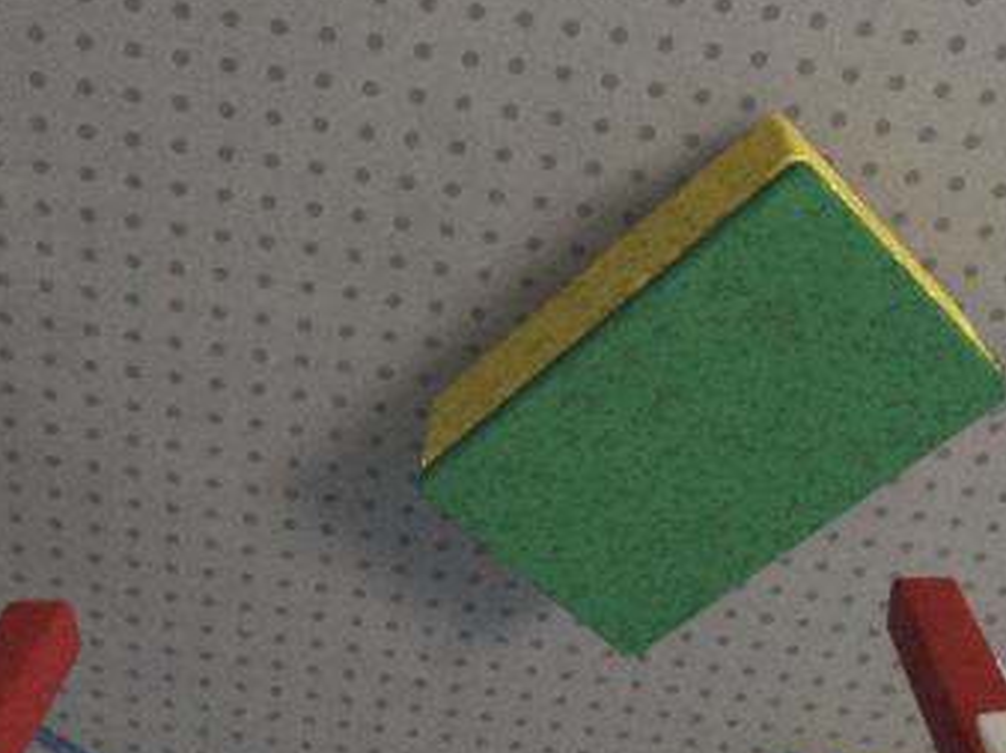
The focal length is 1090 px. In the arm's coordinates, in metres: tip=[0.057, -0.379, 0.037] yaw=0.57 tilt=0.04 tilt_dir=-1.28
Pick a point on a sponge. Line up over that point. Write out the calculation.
Sponge: pixel (706, 394)
Spot straight below the gripper: (520, 190)
Offset right in the picture ≈ 0.037 m
Offset up in the picture ≈ -0.030 m
Picture right, in the arm's axes = (cos(yaw), sin(yaw)) = (cos(0.57), sin(0.57)) = (0.842, 0.540)
Picture up, in the arm's axes = (-sin(yaw), cos(yaw)) = (-0.540, 0.842)
Move = offset right * picture right + offset up * picture up = 0.037 * (0.842, 0.540) + (-0.030) * (-0.540, 0.842) = (0.047, -0.005) m
Goal = tip + move = (0.057, -0.379) + (0.047, -0.005) = (0.104, -0.384) m
Length of the move = sqrt(0.047^2 + (-0.005)^2) = 0.047 m
Lined up before moving (within 0.02 m)? 0.047 >= 0.02, so no
